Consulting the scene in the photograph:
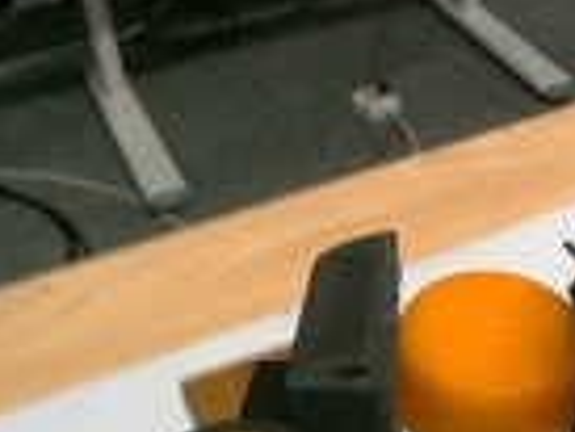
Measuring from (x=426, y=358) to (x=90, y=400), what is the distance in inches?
10.91

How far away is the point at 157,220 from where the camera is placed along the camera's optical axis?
4.853ft

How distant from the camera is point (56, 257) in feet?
4.685

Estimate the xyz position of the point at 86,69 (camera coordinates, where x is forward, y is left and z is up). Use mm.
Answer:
(1831, 378, 279)

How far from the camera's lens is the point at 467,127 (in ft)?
5.222

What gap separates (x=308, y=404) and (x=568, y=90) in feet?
5.443

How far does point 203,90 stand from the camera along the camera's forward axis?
5.812 feet

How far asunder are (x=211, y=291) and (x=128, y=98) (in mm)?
1322

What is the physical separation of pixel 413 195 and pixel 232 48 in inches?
58.28

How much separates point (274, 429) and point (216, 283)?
350 mm

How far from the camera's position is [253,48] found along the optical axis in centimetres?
189.3

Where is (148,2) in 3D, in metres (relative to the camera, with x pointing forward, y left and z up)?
(2.024, 0.286, 0.452)

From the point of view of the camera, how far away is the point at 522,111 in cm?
162.0

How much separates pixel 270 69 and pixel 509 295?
5.756 ft

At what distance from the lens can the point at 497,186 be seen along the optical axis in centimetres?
46.6

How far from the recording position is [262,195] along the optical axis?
1.487m

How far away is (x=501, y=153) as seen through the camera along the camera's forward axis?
48.8 cm

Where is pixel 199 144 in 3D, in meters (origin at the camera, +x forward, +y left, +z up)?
(1.622, 0.146, 0.121)
